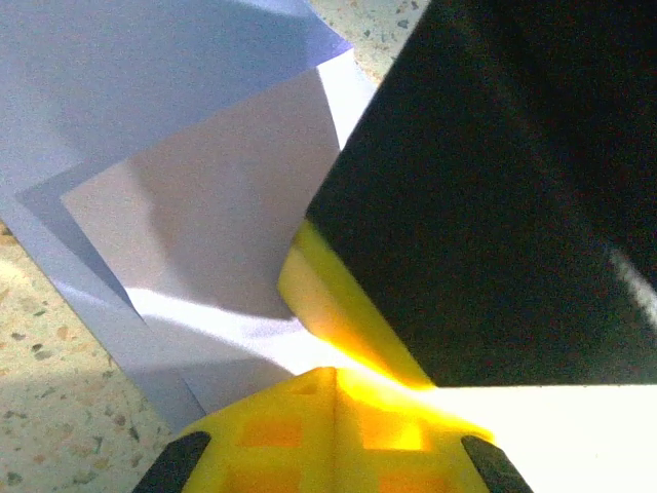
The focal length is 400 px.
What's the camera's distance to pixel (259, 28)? Around 112 mm
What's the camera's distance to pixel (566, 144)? Around 45 mm
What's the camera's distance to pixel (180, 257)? Around 92 mm
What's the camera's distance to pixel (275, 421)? Around 72 mm
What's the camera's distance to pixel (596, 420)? Around 118 mm
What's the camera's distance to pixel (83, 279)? Around 85 mm
